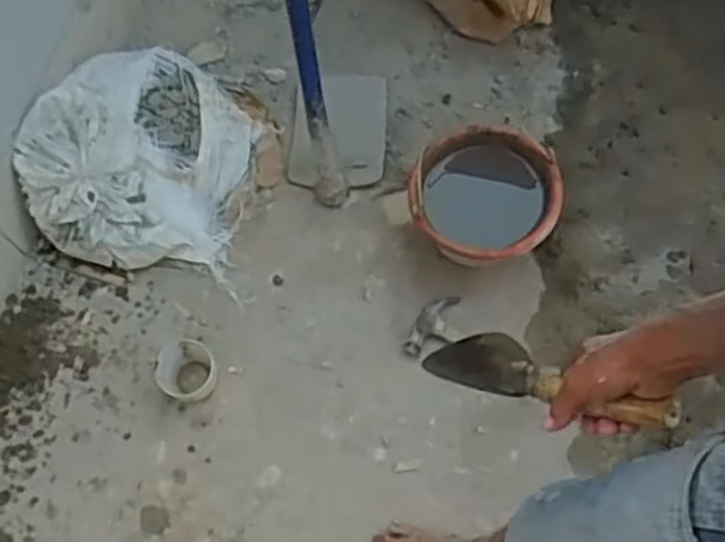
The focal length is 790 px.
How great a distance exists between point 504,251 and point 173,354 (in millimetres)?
589

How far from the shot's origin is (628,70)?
5.090ft

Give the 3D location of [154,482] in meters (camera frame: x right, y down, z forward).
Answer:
(-0.346, 0.352, 1.311)

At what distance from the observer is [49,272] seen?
1.462 m

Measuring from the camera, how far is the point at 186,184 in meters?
1.433

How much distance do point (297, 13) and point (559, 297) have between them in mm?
673

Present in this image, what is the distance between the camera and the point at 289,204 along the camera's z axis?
149.3 cm

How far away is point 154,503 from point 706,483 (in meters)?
0.965

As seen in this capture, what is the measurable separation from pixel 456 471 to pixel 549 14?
0.925 m

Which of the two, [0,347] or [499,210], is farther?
[499,210]

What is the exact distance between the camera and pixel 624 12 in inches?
64.24

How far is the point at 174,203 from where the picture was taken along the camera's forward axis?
142.8 centimetres

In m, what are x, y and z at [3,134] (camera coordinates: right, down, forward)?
(-0.724, -0.274, 1.582)

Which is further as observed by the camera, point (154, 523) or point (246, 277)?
point (246, 277)

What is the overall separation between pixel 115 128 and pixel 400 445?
2.473ft

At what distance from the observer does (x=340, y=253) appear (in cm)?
146.1

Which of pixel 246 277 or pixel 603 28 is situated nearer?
pixel 246 277

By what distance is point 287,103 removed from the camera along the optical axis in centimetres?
155.7

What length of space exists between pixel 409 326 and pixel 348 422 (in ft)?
0.647

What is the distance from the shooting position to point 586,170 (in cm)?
148.8

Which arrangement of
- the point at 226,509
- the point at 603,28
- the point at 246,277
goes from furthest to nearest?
the point at 603,28
the point at 246,277
the point at 226,509

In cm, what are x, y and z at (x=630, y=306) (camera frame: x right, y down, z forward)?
(47.6, 6.3, 139.7)

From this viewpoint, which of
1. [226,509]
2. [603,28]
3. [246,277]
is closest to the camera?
[226,509]
